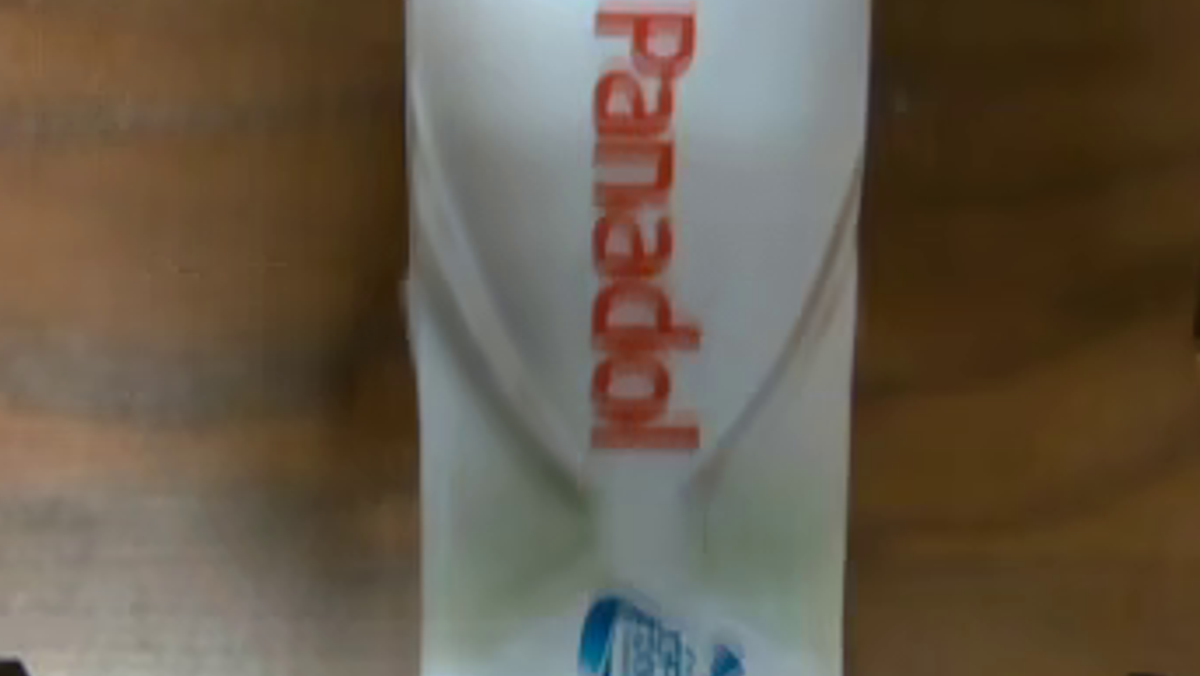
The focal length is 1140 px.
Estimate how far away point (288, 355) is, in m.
0.148
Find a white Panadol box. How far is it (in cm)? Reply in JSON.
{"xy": [634, 71], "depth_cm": 12.4}
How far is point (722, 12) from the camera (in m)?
0.126
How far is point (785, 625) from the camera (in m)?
0.124
